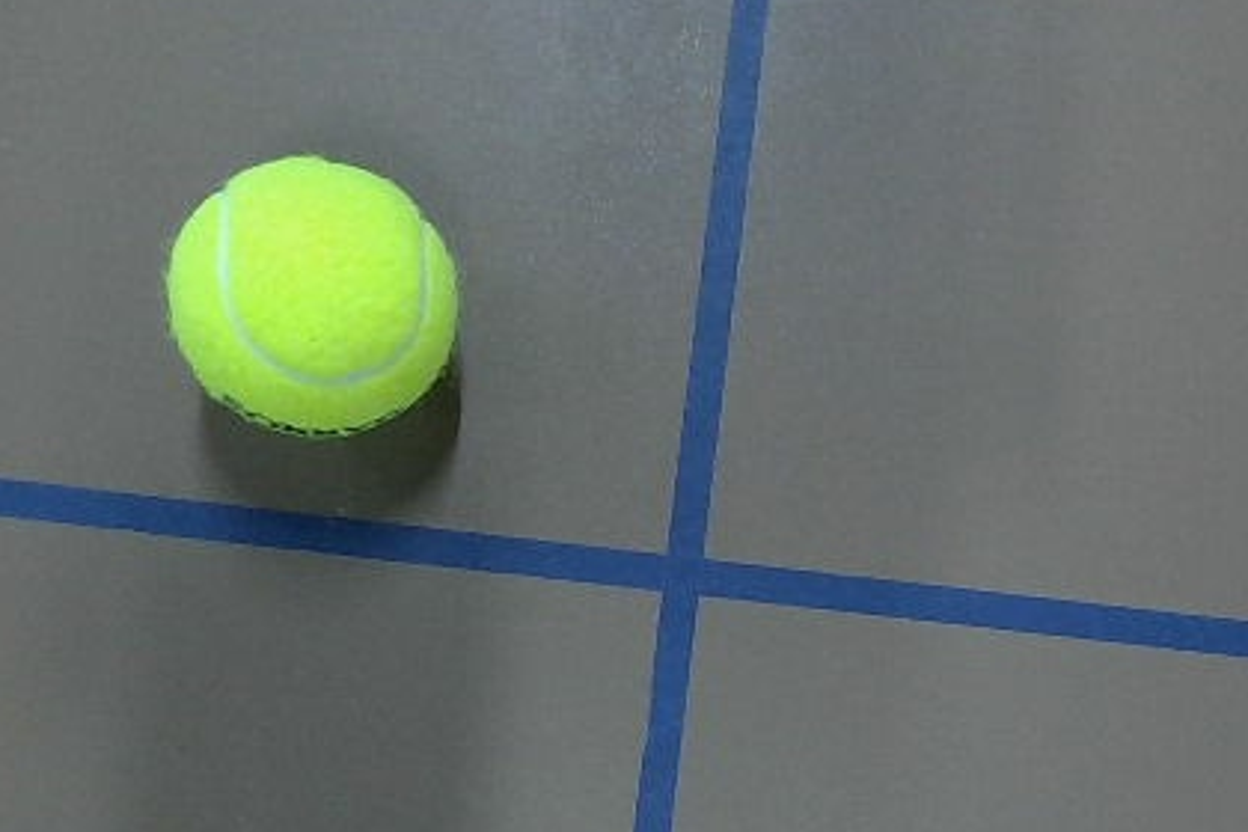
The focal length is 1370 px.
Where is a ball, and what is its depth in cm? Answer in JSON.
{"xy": [307, 277], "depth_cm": 31.1}
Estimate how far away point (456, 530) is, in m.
0.372
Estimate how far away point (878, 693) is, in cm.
37.3
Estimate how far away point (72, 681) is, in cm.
36.4
